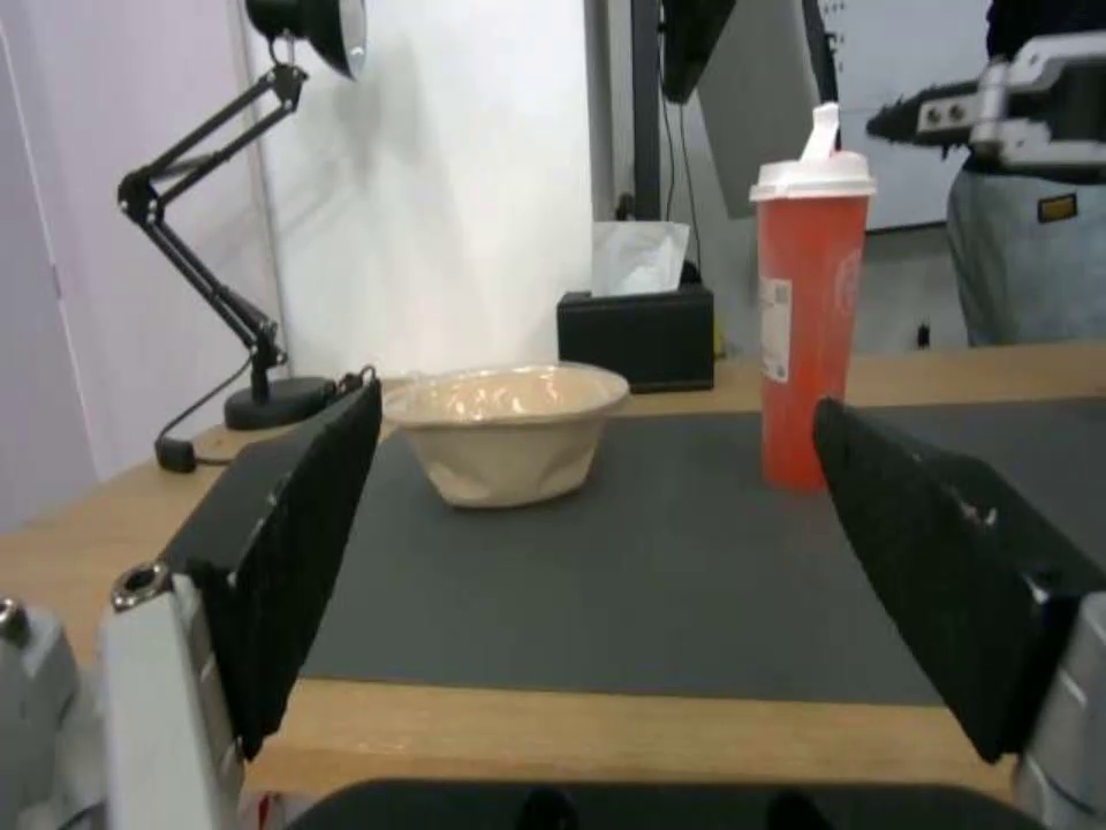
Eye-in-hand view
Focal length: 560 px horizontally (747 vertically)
The estimated length of the black tissue box at (x=654, y=338) is 19 centimetres.
The cup at (x=812, y=200) is at a depth of 39 centimetres.
The estimated depth of the whiteboard at (x=896, y=47) from the camera is 228 centimetres.
From the viewpoint of this photo, the black tissue box at (x=654, y=338) is 71 centimetres away.
